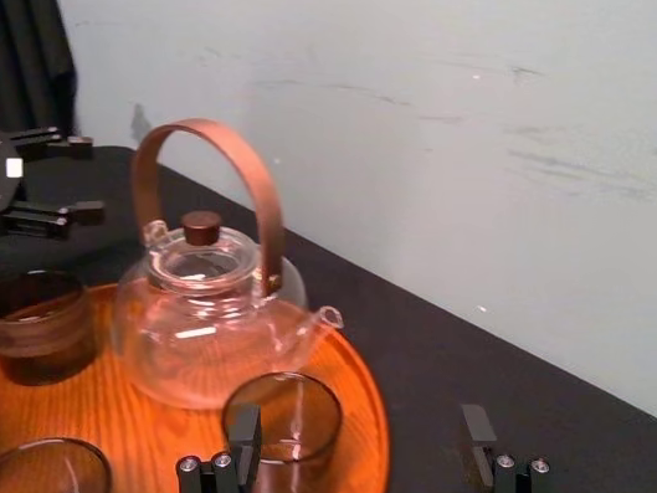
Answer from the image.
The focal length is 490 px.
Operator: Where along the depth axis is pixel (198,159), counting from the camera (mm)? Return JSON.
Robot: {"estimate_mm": 734}
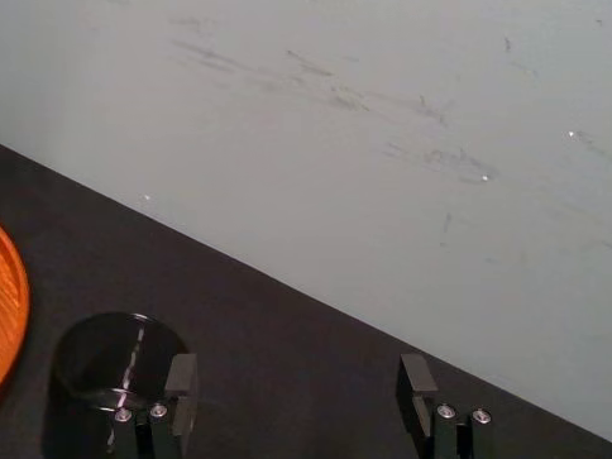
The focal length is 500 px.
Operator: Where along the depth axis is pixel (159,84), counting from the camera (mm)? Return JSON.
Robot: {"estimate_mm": 424}
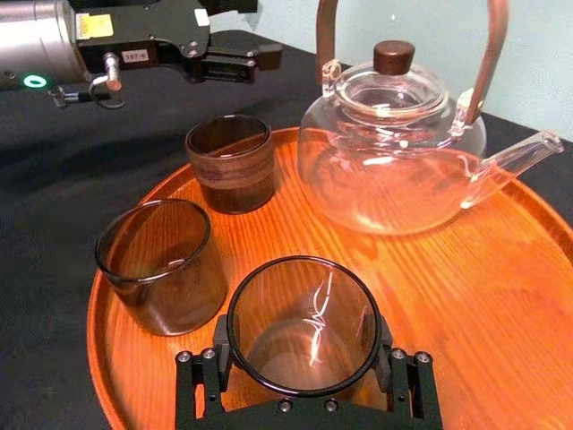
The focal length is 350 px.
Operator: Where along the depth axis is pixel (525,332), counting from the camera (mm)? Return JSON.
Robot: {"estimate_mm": 204}
